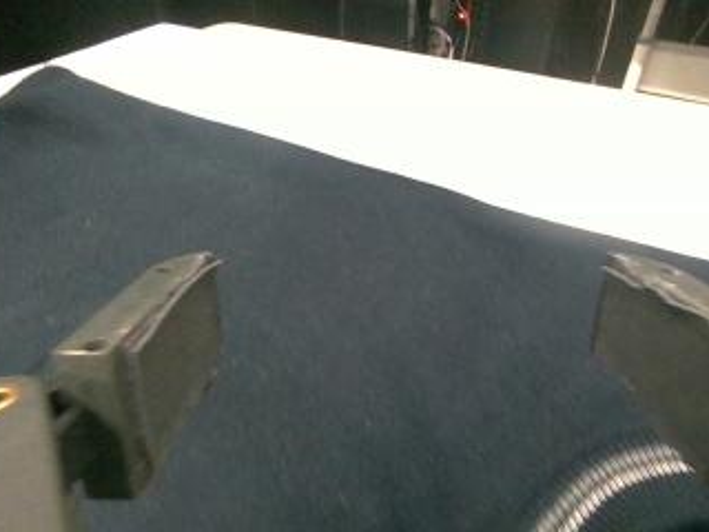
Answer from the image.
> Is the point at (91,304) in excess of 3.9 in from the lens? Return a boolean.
true
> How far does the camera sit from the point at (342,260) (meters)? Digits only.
0.229
